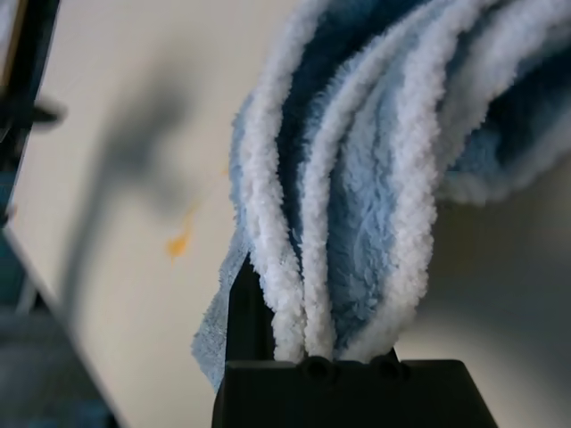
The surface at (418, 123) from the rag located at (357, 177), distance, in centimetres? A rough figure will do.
2 centimetres

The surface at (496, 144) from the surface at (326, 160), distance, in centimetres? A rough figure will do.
7 centimetres

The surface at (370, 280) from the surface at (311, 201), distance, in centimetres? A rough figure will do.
3 centimetres

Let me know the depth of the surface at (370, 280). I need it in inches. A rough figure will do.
4 inches

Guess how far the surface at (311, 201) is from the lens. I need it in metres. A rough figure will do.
0.09 metres

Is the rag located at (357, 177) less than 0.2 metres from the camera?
yes

